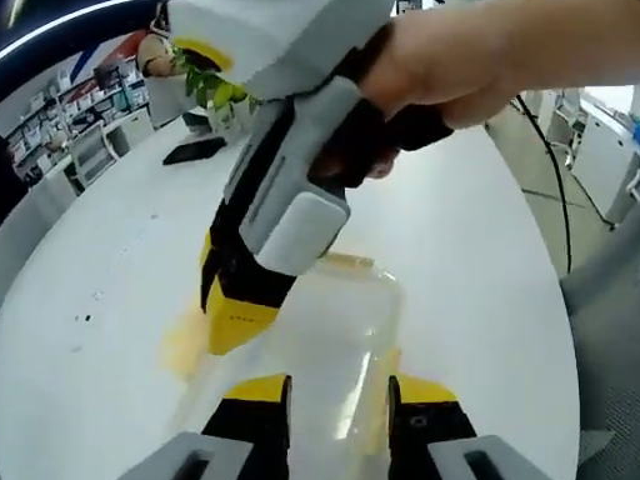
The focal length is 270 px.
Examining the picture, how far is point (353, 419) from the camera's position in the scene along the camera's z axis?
6.32 inches

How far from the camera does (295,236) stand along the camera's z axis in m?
0.088

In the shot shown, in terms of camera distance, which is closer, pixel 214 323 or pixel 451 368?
pixel 214 323

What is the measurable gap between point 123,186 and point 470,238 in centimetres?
74.9

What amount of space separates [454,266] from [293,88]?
0.775 ft

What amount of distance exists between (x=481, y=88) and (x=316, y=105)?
0.238 ft

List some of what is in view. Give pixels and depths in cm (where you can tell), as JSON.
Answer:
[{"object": "dark phone", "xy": [195, 153], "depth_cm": 54.9}, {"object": "potted plant", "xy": [209, 85], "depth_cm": 49.1}, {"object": "white table", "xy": [108, 245]}, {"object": "yellow latch", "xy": [180, 348], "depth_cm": 21.7}, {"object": "clear plastic container", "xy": [343, 326]}]

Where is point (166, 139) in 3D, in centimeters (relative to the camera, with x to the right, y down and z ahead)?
(-52.4, -34.5, 74.4)

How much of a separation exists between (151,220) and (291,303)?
0.313 meters

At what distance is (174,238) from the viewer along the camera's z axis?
33.9cm

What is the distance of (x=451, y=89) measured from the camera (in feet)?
0.262

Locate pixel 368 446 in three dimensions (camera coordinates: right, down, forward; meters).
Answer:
(0.031, 0.146, 0.143)

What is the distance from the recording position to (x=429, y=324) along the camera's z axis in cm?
20.8

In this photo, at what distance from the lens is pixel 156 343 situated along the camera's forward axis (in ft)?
0.727

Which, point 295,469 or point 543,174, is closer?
point 295,469

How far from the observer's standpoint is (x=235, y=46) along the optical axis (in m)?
0.066

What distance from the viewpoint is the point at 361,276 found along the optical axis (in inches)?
10.04

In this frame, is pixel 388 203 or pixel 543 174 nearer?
pixel 388 203
